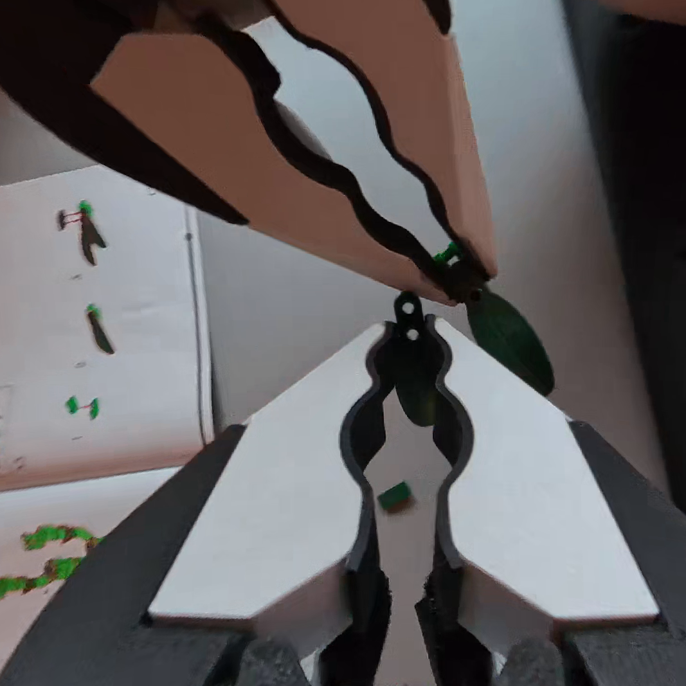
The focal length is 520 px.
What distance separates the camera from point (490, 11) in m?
0.305

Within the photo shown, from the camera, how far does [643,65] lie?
0.833 ft

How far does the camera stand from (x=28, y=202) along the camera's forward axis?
1.206 ft

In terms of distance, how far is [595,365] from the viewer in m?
0.259

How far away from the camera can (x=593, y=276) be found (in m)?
0.266

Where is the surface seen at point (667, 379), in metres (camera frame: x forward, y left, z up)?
(0.233, -0.160, -0.018)

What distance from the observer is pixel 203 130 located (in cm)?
12.2

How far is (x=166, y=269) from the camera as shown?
1.098 ft

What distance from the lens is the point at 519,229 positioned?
0.922 ft

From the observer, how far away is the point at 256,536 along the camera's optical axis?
0.248 ft
